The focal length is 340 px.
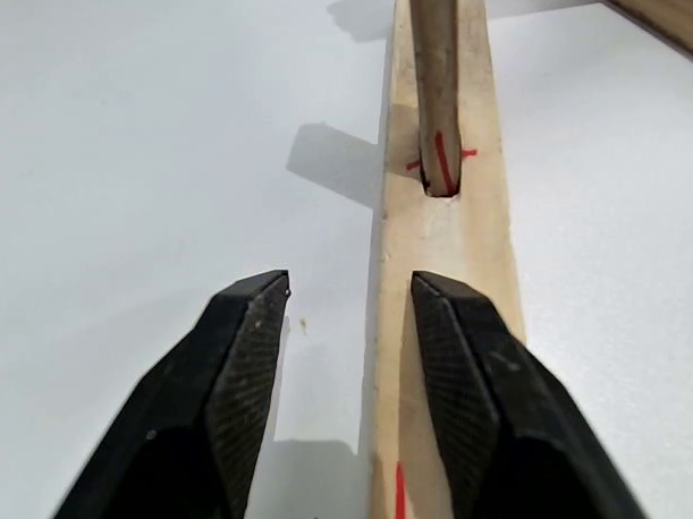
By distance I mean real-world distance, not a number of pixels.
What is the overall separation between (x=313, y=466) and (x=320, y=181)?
0.322 feet

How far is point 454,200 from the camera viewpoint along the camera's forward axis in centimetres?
10.8

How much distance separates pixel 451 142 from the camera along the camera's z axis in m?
0.10

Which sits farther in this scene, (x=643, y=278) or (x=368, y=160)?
(x=368, y=160)

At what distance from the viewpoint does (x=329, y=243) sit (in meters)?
0.12

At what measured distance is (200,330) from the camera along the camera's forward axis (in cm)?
6.7

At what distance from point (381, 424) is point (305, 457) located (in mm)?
27

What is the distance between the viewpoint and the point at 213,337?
65 millimetres

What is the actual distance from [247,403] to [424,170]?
0.271 feet

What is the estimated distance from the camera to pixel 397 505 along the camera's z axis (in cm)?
7.4

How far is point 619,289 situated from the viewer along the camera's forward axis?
0.330 feet

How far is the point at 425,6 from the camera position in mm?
77

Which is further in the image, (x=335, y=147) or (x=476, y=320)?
(x=335, y=147)

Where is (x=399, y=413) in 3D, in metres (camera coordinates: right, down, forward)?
(0.013, 0.038, 0.083)

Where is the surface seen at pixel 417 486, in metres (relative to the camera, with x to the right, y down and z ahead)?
(0.016, 0.051, 0.075)

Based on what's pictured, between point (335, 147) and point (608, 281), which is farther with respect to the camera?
point (335, 147)

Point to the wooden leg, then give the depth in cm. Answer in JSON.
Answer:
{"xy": [445, 251], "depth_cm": 10.0}

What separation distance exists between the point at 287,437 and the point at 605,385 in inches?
3.46
